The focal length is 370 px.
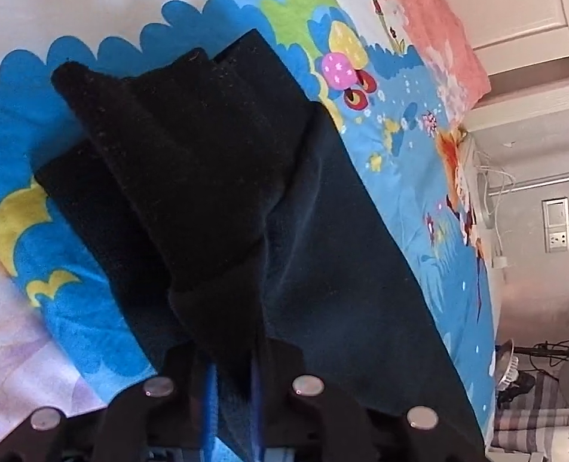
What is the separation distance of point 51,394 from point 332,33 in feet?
1.175

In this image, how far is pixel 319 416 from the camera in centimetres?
7.1

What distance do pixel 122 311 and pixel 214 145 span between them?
0.263 ft

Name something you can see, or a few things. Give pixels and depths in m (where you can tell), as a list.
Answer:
- white headboard [554,11]
- colourful cartoon bedsheet [94,11]: 0.137 m

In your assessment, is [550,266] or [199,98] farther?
[550,266]

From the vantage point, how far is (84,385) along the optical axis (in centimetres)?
12.4

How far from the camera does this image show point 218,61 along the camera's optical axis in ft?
0.607

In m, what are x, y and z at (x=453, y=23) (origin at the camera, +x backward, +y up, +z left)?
(-0.659, 0.449, -0.390)

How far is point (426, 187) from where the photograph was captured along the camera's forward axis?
426 millimetres

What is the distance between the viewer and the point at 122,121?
11.8 centimetres

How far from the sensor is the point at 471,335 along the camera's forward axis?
54.2 centimetres

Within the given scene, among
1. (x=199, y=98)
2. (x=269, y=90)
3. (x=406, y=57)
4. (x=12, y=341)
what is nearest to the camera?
(x=12, y=341)

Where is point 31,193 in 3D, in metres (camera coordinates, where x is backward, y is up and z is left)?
(-0.115, 0.014, 0.095)

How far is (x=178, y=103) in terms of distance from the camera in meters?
0.151

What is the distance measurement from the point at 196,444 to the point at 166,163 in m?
0.094

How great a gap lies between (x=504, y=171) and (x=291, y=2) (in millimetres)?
887

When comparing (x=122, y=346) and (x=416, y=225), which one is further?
(x=416, y=225)

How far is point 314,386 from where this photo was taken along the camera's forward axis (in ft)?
0.262
